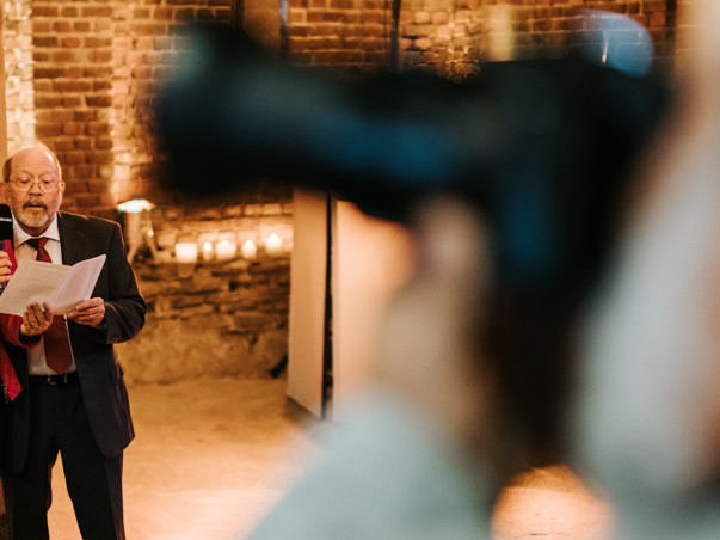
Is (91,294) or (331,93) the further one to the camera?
(91,294)

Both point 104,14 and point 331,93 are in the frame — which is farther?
point 104,14

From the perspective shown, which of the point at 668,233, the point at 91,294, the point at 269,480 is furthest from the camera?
the point at 269,480

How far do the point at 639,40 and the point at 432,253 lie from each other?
5.23 meters

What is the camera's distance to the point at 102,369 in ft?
11.4

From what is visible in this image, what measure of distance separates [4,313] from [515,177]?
186 cm

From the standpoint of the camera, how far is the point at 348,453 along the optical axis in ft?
6.44

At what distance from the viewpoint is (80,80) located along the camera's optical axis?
6.88m

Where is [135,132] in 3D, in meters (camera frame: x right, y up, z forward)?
(-1.42, 0.87, 7.08)

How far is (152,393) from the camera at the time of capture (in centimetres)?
728

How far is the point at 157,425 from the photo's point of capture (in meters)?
6.62

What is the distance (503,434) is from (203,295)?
225 inches

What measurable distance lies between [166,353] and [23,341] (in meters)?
4.22

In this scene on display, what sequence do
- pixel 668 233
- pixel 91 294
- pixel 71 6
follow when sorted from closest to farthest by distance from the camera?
pixel 668 233 < pixel 91 294 < pixel 71 6

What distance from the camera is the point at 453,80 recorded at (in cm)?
184

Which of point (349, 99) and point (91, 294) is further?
point (91, 294)

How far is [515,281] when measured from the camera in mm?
1927

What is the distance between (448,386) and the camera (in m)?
1.99

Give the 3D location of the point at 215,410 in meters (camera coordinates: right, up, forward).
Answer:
(-0.90, -0.87, 6.99)

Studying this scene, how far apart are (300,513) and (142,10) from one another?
18.7 ft

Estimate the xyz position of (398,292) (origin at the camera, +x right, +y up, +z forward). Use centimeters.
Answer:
(7, -4, 213)

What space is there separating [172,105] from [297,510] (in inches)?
27.5

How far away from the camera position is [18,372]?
3.38m
